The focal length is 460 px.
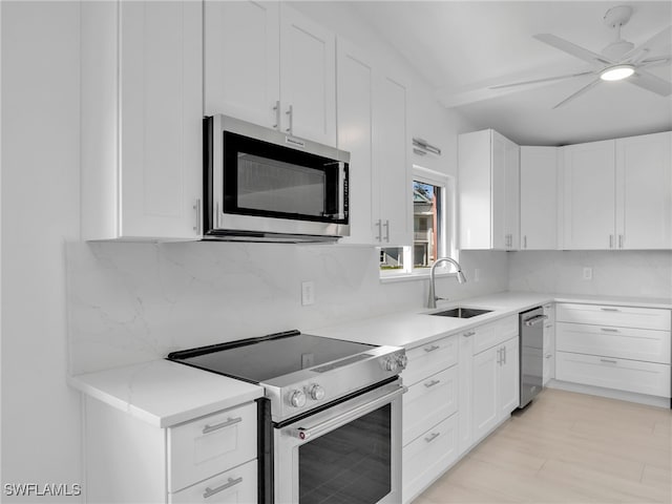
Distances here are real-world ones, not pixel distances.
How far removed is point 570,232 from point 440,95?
204 cm

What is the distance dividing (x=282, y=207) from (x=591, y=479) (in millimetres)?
2361

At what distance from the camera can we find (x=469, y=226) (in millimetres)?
4082

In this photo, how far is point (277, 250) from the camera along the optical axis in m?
2.32

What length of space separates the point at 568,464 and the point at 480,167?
7.85ft

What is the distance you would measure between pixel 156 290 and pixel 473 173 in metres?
3.08

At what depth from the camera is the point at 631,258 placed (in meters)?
4.43

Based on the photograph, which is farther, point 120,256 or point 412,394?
point 412,394

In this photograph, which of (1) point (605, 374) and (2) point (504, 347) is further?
(1) point (605, 374)

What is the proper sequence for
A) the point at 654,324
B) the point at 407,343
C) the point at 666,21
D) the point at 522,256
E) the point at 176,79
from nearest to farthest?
the point at 176,79 < the point at 407,343 < the point at 666,21 < the point at 654,324 < the point at 522,256

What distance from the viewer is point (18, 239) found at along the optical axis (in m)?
1.48

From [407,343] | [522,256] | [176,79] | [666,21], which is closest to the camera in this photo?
[176,79]

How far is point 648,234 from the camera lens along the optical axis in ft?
13.4

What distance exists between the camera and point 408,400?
2189 millimetres

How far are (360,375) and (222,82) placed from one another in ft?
3.95

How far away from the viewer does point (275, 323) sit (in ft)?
7.55

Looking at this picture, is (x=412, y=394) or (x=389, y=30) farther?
(x=389, y=30)

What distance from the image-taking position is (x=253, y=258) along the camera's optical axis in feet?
7.22

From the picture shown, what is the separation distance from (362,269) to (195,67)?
168cm

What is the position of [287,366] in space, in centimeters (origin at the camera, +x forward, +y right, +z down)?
(169, -18, 43)

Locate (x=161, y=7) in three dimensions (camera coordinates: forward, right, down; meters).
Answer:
(1.47, -0.56, -0.78)

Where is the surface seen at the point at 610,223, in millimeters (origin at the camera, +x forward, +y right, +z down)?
(4262, 2565, -270)

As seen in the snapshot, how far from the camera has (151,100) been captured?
1438 mm
